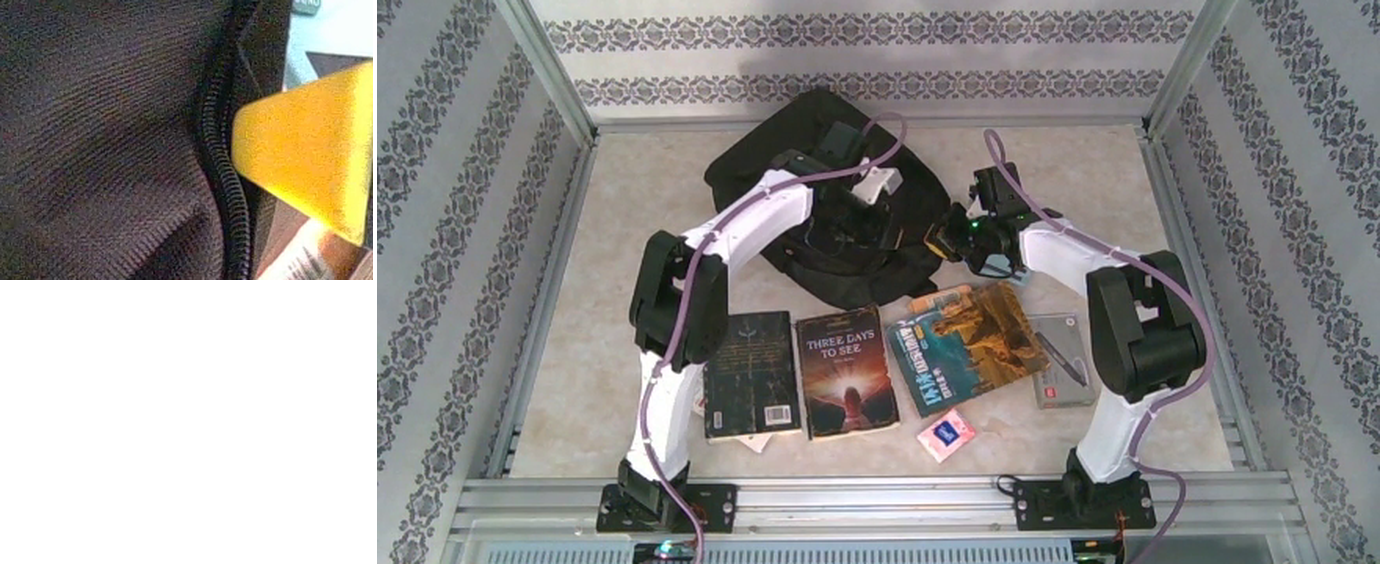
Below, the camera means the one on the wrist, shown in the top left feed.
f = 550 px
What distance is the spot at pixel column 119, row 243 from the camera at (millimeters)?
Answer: The spot at pixel column 119, row 243 sits about 126 mm away.
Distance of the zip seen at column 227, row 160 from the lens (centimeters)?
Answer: 13.9 cm from the camera.
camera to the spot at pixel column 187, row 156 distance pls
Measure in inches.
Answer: Looks like 5.5 in.
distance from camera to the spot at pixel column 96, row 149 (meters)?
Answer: It's about 0.130 m away.
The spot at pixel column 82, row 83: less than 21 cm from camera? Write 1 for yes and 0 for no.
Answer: 1
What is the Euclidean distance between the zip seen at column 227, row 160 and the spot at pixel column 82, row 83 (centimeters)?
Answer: It's about 4.1 cm.
